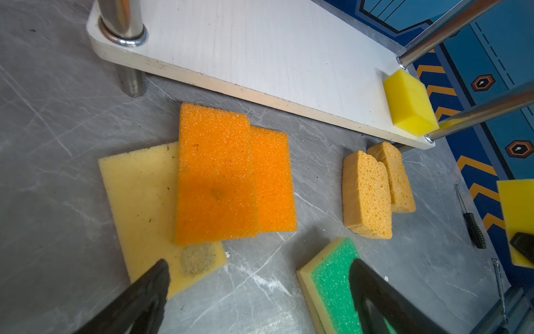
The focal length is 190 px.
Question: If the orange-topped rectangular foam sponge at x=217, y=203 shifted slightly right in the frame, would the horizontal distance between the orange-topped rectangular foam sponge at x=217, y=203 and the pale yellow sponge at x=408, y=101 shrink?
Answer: yes

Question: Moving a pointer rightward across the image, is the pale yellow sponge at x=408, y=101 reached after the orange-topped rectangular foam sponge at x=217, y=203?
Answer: yes

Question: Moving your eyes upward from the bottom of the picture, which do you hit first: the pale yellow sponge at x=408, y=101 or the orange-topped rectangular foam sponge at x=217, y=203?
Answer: the orange-topped rectangular foam sponge

